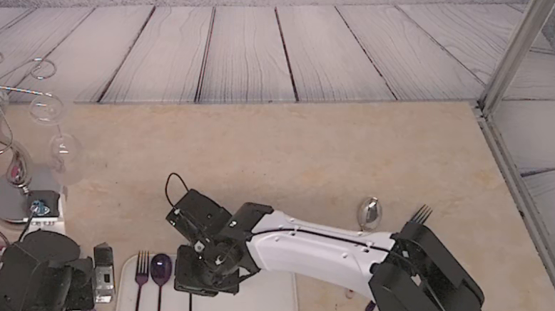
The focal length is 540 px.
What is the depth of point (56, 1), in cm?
107.0
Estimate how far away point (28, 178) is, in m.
1.013
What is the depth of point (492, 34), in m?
1.135
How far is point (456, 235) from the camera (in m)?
1.020
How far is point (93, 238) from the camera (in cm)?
101.7
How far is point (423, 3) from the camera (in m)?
1.075
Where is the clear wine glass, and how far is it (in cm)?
(69, 161), 95.7 cm
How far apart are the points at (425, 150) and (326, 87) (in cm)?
25.6
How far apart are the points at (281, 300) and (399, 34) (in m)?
0.612
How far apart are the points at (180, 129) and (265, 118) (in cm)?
19.4
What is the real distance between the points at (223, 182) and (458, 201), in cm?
46.6
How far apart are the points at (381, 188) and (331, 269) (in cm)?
55.3
